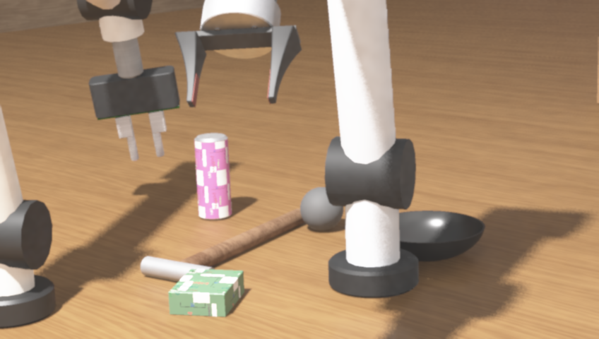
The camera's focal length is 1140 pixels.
camera range to the hammer near 220,249 = 1.60 m.
estimated depth of the box near 206,292 = 1.40 m.
the spot at 56,260 distance from lens = 1.64 m.
the ball near 319,210 range from camera = 1.71 m.
the spot at 295,191 camera depth = 1.98 m.
the ball near 319,210 to the box near 206,292 straight line = 0.35 m.
the spot at 378,246 camera range = 1.45 m.
